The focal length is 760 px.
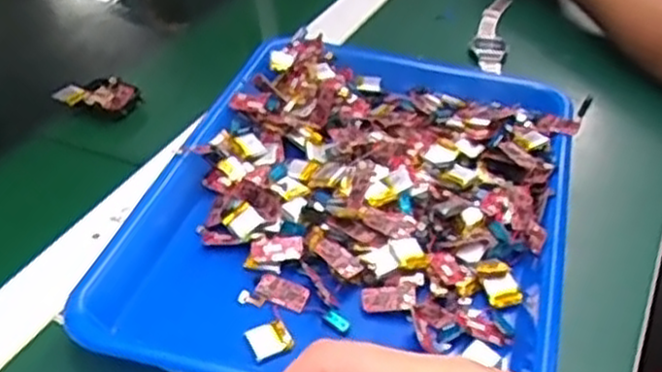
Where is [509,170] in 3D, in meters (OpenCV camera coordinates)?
(0.120, -0.010, 0.510)

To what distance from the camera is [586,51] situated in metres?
0.69

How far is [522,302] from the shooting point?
436mm

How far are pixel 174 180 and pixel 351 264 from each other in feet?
0.42

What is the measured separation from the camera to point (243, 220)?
1.509 ft

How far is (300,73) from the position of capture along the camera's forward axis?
579 millimetres

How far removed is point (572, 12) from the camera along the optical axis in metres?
0.72

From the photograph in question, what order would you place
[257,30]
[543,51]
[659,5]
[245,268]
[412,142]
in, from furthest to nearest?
[257,30], [543,51], [659,5], [412,142], [245,268]

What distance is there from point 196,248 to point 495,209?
0.18 meters

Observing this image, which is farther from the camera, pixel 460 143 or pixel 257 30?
pixel 257 30

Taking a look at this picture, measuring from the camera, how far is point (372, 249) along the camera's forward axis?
0.45 metres

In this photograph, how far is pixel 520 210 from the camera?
18.54 inches

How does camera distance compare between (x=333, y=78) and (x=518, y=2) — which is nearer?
(x=333, y=78)

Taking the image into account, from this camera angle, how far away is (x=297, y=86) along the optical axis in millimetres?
565

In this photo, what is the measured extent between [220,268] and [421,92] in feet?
0.71

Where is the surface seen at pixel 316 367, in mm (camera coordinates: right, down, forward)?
(-4, 52, 220)

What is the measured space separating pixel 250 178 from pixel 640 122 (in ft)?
1.13

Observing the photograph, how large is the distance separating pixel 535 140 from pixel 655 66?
0.537ft

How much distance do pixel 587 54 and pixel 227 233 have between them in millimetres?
395

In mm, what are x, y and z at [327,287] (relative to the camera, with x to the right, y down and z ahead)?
(-2, 58, 435)

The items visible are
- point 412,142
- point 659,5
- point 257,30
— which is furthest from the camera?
point 257,30

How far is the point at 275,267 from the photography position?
0.44 meters

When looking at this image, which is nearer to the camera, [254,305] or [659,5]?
[254,305]
